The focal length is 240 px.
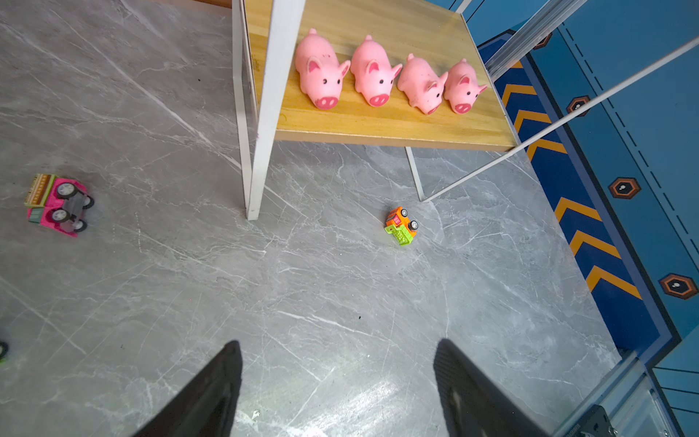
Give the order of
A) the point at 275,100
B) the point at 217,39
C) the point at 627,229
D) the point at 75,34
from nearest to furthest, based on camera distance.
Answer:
1. the point at 275,100
2. the point at 75,34
3. the point at 217,39
4. the point at 627,229

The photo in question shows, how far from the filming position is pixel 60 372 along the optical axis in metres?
0.20

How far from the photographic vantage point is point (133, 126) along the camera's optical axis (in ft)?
0.93

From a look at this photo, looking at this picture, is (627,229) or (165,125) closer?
(165,125)

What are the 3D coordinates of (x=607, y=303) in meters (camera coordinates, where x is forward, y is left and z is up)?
(0.568, -0.619, -0.195)

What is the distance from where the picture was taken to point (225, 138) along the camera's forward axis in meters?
0.32

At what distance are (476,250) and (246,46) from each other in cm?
44.3

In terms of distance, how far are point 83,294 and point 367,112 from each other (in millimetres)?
296

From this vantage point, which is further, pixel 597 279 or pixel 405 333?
pixel 597 279

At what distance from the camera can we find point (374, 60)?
0.598ft

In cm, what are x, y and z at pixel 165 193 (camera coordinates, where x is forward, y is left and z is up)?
(27.3, 19.5, 2.2)

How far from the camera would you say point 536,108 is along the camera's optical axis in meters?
0.65

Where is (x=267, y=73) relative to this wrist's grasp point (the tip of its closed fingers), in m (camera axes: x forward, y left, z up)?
(0.026, 0.035, 0.116)

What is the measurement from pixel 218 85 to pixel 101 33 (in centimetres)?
13.7

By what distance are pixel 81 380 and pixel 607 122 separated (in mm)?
927

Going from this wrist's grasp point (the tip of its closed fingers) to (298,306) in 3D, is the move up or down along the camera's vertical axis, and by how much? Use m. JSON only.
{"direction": "down", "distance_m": 0.052}

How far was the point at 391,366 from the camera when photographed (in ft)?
1.03

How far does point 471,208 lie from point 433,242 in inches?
5.13

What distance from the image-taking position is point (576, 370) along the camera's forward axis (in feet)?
1.46

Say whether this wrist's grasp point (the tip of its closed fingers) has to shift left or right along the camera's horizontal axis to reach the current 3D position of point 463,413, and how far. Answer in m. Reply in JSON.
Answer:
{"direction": "right", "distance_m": 0.040}

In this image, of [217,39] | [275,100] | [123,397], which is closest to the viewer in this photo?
[275,100]

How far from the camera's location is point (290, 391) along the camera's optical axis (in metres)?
0.26

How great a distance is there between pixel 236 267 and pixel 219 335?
66 millimetres

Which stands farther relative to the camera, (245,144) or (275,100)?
(245,144)

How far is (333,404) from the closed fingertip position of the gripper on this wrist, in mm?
233

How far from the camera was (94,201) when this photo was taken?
0.25 m

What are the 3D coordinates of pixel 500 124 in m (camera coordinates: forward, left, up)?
(0.286, -0.187, 0.098)
